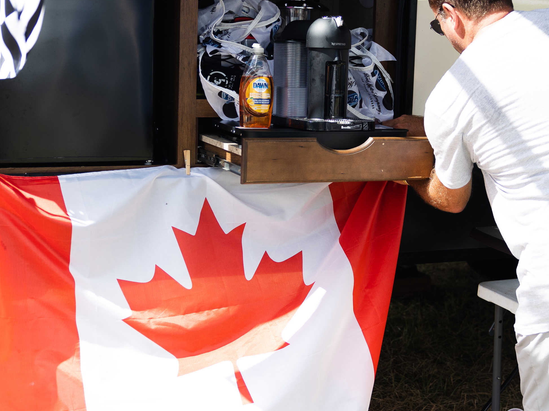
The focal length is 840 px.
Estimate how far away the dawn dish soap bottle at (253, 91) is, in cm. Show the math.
Endpoints: (255, 43), (255, 128)
Physical span ≈ 24.0 cm
Apparent span = 128 − 43 = 85 px
Distance = focal length × physical span / apparent span = 840 × 24.0 / 85 = 237.2 cm
